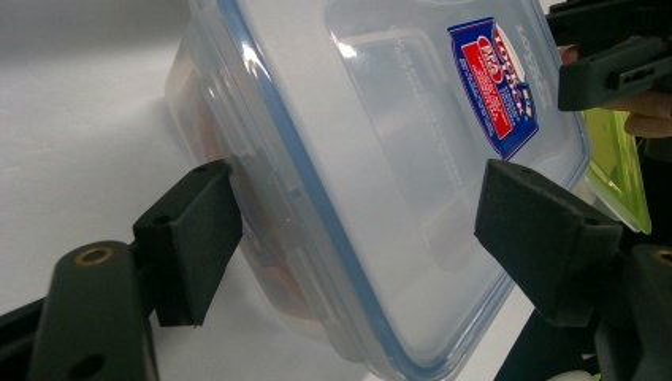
**So how far away from us is the point at (x=333, y=191) in this picture, in meters? Digits only.**
0.08

**Give the depth of the point at (x=21, y=134) relative to the camera. Measure in meters. Digits only.**
0.10

**The point at (x=156, y=83) is how far from the camera, in meters? Digits only.**
0.13

**What's the distance to the point at (x=347, y=118) from the camera position, in meters? Digits only.**
0.08

**Could you estimate how far the point at (x=514, y=242) is from the camera, in meters? Digits only.**
0.08

**From where this photo was taken, how far away is the point at (x=24, y=278), in meters? Digits only.**
0.09

**Estimate how far from the lens the point at (x=297, y=76) is. Measure in meters. Digits only.**
0.08

